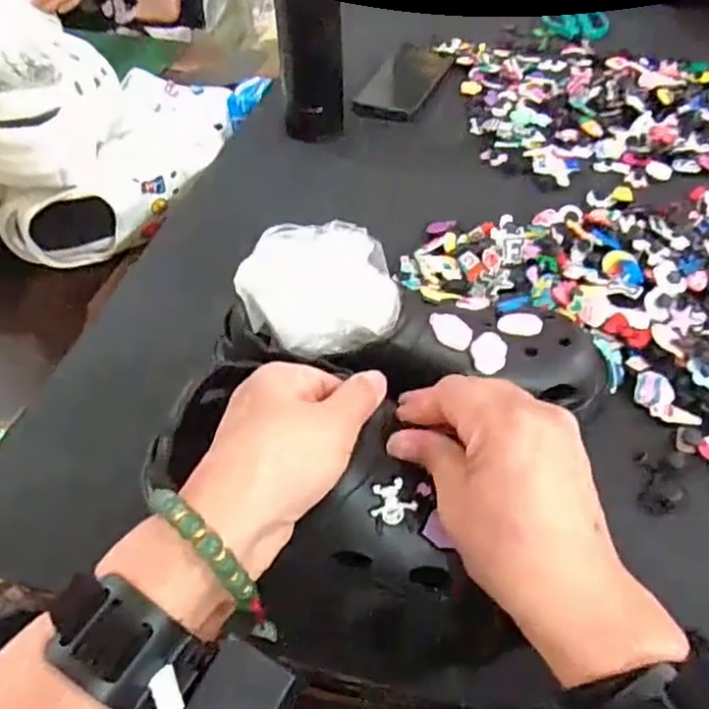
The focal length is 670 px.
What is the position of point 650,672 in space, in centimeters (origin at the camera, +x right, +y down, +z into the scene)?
(10.5, 11.2, 23.7)

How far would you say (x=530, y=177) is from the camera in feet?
2.143

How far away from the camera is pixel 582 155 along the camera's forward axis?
2.220 feet

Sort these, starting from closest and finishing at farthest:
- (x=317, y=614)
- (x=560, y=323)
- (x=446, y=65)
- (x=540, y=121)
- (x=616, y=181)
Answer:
(x=317, y=614)
(x=560, y=323)
(x=616, y=181)
(x=540, y=121)
(x=446, y=65)

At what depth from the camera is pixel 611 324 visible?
49.1 cm

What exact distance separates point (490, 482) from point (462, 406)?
3.8 centimetres

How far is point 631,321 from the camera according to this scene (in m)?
0.496

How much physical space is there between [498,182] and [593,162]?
3.98 inches

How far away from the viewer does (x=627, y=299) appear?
0.506 metres

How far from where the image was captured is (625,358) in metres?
0.481

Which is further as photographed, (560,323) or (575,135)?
(575,135)

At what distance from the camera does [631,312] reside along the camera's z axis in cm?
49.9

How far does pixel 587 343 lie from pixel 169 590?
0.918 feet

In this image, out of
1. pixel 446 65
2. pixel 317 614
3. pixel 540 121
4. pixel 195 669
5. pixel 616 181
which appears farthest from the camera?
pixel 446 65

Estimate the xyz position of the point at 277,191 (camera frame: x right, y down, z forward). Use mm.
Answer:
(-77, -163, 672)

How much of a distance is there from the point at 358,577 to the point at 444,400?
94 mm

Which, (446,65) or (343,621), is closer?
(343,621)

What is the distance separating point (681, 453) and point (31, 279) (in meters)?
0.681

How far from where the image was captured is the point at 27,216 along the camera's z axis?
0.678m

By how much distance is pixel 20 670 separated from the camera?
0.799 feet

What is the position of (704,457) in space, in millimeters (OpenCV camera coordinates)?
(223, 65, 426)

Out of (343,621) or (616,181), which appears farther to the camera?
(616,181)

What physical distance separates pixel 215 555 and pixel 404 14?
827 mm
